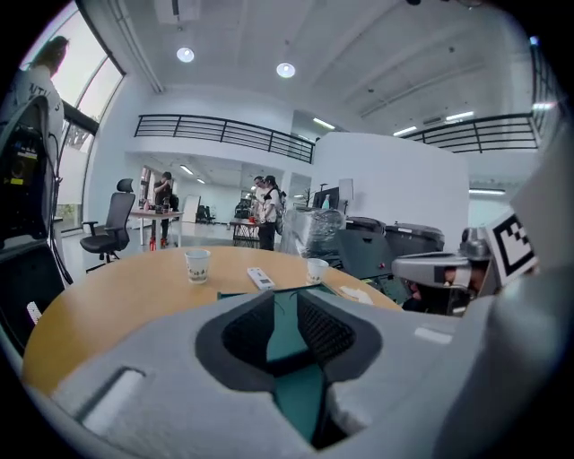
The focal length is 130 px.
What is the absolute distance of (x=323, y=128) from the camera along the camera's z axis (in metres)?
5.364

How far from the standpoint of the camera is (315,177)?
4229 mm

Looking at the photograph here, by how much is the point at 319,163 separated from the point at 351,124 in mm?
3194

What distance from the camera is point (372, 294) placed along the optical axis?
418mm

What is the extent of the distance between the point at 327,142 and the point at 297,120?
97.70 inches

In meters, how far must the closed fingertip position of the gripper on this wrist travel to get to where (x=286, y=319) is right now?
0.140

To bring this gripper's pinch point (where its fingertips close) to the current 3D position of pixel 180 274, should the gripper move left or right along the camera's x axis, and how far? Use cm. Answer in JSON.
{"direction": "left", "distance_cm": 35.0}

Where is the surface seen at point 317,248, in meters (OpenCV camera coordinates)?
(0.293, 0.211, 1.260)

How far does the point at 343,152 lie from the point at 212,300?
3.794m

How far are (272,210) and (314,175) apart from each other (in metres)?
2.672

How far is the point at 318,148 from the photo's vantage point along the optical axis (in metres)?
4.171

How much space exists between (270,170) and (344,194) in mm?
2986

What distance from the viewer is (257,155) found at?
380.8 centimetres

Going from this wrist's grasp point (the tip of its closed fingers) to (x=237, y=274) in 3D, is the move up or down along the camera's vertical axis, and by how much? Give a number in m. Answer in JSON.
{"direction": "down", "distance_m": 0.118}

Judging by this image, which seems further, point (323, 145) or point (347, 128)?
point (347, 128)

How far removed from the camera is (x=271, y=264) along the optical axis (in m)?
0.595

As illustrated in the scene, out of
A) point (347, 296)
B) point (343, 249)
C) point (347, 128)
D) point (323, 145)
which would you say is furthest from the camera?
point (347, 128)

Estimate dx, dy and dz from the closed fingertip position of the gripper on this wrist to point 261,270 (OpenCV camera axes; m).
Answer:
(-0.107, 0.122, 0.413)

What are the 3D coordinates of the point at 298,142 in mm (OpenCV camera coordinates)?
(434, -3045, 4450)

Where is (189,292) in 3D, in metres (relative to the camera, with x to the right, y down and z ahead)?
(-0.257, 0.176, 0.294)

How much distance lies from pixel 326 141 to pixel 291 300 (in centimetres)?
469.3

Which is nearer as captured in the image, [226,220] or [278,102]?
[278,102]

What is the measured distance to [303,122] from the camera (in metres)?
5.052

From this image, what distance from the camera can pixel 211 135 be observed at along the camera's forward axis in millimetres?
3304

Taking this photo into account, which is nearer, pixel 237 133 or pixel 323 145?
pixel 237 133

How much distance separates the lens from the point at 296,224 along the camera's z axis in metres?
1.386

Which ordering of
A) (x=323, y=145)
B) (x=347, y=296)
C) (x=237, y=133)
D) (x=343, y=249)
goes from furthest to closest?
(x=323, y=145) > (x=237, y=133) > (x=343, y=249) > (x=347, y=296)
